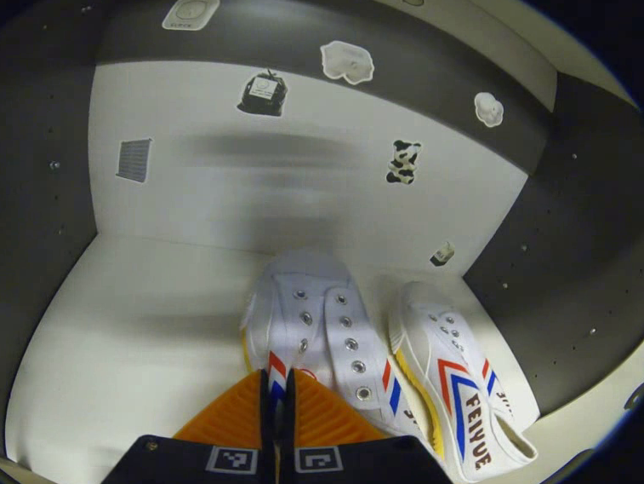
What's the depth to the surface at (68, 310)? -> 13.0 centimetres
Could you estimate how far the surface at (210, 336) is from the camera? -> 17.0 centimetres
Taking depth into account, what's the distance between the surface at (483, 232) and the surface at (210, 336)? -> 35.2 centimetres
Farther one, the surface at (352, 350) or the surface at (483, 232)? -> the surface at (483, 232)
